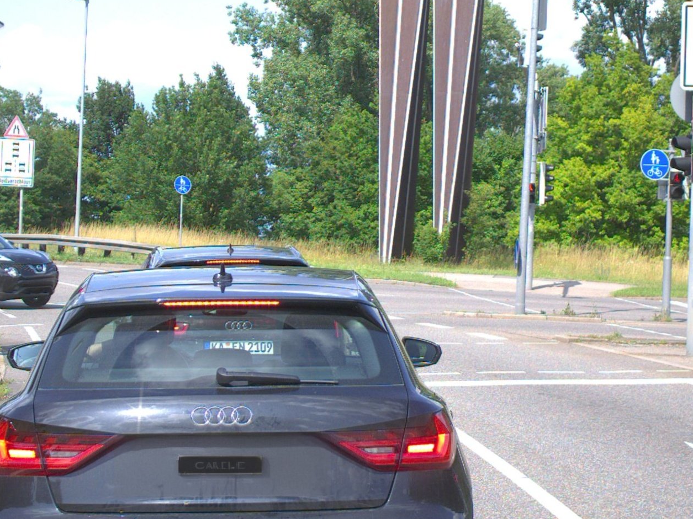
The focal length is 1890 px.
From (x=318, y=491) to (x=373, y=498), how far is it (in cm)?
18

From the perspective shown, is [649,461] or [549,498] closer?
[549,498]

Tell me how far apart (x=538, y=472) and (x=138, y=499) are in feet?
21.7

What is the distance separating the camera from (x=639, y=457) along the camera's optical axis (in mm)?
13345

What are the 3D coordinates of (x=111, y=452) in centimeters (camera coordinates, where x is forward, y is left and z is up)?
(612, 76, -62)

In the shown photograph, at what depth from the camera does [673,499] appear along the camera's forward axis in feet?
36.8

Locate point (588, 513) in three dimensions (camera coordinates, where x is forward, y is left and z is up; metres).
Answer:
(10.68, -1.36, -1.42)

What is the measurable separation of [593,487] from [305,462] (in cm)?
573

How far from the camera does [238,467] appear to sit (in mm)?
6220

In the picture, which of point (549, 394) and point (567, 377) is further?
point (567, 377)

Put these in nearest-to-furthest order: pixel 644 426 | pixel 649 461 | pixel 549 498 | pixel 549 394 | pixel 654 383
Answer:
pixel 549 498 → pixel 649 461 → pixel 644 426 → pixel 549 394 → pixel 654 383

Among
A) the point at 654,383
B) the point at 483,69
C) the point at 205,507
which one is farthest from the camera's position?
the point at 483,69

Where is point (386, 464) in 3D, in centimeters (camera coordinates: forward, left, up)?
(616, -13, -66)

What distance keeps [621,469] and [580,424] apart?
2.86 m

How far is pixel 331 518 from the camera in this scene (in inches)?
242

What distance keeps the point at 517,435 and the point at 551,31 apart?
72.2 ft

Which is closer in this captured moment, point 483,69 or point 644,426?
point 644,426

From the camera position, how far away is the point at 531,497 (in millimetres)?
11178

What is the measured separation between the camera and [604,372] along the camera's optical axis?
2095cm

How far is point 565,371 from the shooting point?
68.6 feet

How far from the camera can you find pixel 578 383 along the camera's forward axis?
63.6ft

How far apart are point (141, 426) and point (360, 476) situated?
0.74 meters

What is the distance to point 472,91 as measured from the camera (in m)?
64.2
